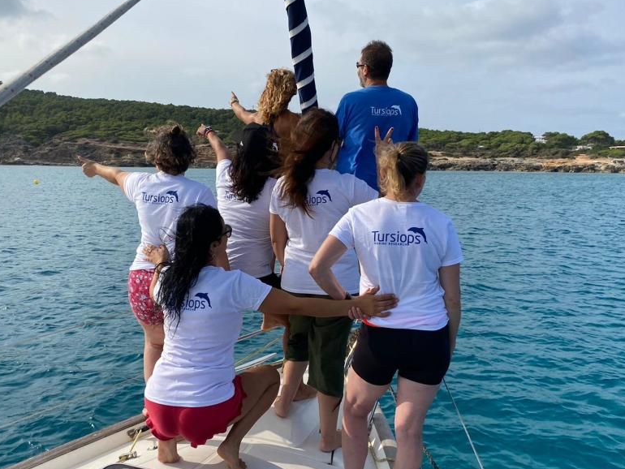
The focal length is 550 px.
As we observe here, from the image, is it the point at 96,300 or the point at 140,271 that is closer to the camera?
the point at 140,271

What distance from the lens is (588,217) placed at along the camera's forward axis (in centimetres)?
3055

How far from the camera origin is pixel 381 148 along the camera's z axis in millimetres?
3009

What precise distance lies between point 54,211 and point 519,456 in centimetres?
2991

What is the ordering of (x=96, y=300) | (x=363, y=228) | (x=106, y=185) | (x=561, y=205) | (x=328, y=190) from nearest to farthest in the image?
(x=363, y=228) → (x=328, y=190) → (x=96, y=300) → (x=561, y=205) → (x=106, y=185)

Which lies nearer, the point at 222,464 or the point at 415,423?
the point at 415,423

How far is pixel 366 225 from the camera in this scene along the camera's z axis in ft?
8.76

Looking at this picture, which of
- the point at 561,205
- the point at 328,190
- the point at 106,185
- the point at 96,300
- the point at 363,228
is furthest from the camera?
the point at 106,185

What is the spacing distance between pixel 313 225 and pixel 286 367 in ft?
4.01

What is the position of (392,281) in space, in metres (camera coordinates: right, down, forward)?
(0.39, 0.23, 2.69)

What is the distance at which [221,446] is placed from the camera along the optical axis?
322 cm

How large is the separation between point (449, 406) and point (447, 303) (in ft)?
17.3

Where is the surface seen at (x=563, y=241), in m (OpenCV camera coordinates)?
(9.83, 0.26, 21.86)

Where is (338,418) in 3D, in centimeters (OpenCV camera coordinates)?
(21, 144, 436)

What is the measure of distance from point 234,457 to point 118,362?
20.9 ft

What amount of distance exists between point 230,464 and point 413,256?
1.68m

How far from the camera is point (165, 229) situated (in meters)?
3.31

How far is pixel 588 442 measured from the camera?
6573 mm

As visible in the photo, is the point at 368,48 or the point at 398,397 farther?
the point at 368,48

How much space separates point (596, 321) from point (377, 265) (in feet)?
34.7

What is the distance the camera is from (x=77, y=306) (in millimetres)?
12238

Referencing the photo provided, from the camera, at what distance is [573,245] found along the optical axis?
20952mm

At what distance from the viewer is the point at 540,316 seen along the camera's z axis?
38.9 feet
